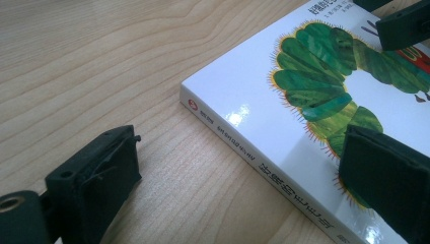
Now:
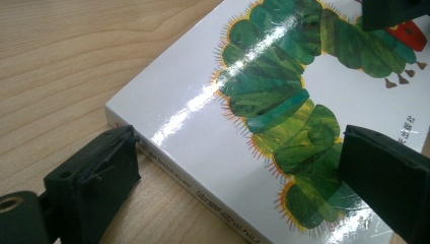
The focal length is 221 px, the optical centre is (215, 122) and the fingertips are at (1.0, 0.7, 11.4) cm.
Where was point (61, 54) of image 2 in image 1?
[110, 45]
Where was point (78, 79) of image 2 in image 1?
[127, 66]
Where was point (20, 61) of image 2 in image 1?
[80, 55]
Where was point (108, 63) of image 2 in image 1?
[150, 49]
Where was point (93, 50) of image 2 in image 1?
[136, 39]
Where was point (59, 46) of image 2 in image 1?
[107, 38]
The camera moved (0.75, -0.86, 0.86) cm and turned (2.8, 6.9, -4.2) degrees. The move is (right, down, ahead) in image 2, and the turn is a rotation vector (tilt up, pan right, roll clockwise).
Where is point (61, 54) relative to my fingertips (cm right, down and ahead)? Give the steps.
Match in image 1: (110, 45)
Lens distortion: small
Without the rotation = (110, 45) rotated by (-2.8, -6.9, 4.2) degrees = (83, 43)
Shift in x = 83 - 61 = 22 px
Pixels from centre = 83 - 215 = -132 px
Depth = (focal length * move right - pixels from centre * move ahead) / shift = (221 * 0.75 - (-132) * 0.86) / 22 = (165.75 - (-113.52)) / 22 = 279.27 / 22 = 12.7 cm
Right of the camera ≈ -9.0 cm
Down from the camera ≈ -3.9 cm
From the fingertips = (right, down, depth) - fingertips = (-9.0, -3.9, 12.7) - (1.0, 0.7, 11.4) = (-10.0, -4.6, 1.3) cm
Between the fingers? no
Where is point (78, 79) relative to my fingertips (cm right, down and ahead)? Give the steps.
Match in image 1: (127, 66)
Lens distortion: small
Without the rotation = (127, 66) rotated by (-2.8, -6.9, 4.2) degrees = (100, 67)
Shift in x = 100 - 78 = 22 px
Pixels from centre = 100 - 215 = -115 px
Depth = (focal length * move right - pixels from centre * move ahead) / shift = (221 * 0.75 - (-115) * 0.86) / 22 = (165.75 - (-98.9)) / 22 = 264.65 / 22 = 12.0 cm
Right of the camera = (x - centre x) * depth / focal length = (78 - 215) * 12.0 / 221 = -7.4 cm
Down from the camera = (y - centre y) * depth / focal length = (79 - 122) * 12.0 / 221 = -2.3 cm
From the fingertips = (right, down, depth) - fingertips = (-7.4, -2.3, 12.0) - (1.0, 0.7, 11.4) = (-8.4, -3.0, 0.6) cm
Between the fingers? no
